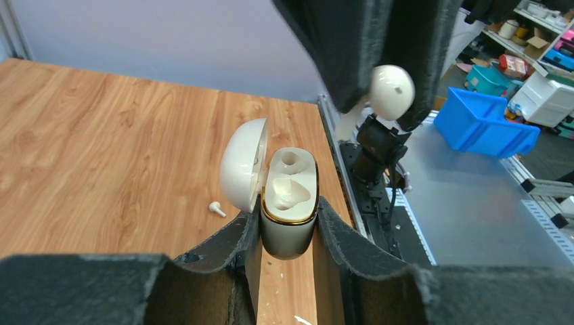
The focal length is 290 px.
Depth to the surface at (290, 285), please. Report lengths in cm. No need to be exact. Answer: Approximately 42 cm.
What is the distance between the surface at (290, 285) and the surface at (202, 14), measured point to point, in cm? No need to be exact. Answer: 60 cm or so.
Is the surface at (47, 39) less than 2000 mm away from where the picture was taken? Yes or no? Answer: yes
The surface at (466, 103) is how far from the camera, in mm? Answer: The surface at (466, 103) sits about 822 mm away.
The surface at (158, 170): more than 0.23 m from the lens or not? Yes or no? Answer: yes
